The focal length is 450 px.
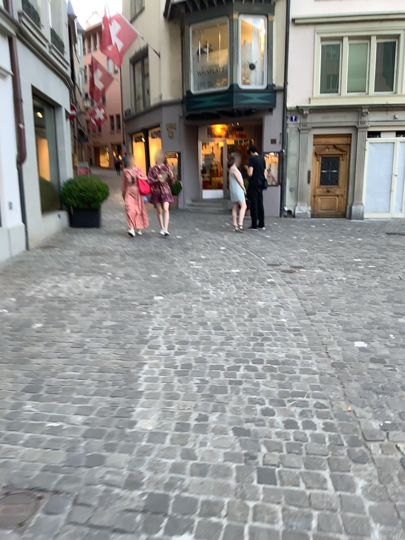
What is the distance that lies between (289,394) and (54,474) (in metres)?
1.33

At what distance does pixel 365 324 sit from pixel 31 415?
8.77 ft

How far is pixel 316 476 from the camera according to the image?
189 centimetres

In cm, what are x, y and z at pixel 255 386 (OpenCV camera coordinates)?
(32, 74, 270)

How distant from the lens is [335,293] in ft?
15.6

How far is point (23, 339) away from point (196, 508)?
7.13 feet

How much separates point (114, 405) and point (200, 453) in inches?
25.2

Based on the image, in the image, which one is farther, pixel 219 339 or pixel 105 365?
pixel 219 339

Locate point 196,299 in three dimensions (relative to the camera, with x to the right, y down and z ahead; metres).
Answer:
(-0.06, 0.36, 4.53)

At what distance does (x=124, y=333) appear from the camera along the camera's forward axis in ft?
11.7

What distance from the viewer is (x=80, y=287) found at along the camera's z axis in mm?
4980

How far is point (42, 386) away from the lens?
8.72 ft

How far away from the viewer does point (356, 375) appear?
2.82m

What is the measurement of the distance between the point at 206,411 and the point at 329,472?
72 centimetres

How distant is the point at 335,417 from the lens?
2340mm

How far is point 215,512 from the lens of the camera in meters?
1.69

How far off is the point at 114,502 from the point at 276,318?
248 centimetres

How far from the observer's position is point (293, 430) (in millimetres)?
2227

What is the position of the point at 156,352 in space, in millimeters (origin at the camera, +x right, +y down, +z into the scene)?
(-326, 631, 3197)
